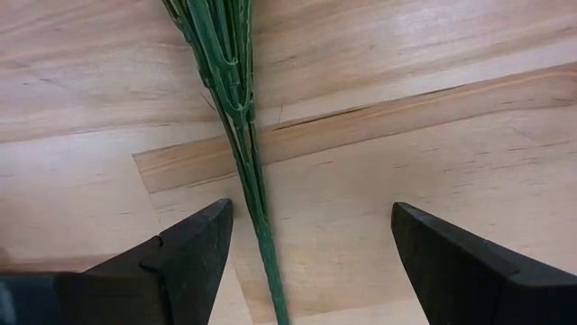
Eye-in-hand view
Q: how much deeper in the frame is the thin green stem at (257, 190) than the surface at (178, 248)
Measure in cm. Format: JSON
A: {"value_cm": 3.9}
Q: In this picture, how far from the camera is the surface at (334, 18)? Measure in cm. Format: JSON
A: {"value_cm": 8.8}
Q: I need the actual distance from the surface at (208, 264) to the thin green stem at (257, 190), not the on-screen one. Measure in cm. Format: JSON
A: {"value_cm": 3.2}
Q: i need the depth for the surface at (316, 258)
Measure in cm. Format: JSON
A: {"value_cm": 12.0}
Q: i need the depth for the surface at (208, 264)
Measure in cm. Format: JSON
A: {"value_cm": 8.3}
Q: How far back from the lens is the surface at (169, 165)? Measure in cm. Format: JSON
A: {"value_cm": 10.5}
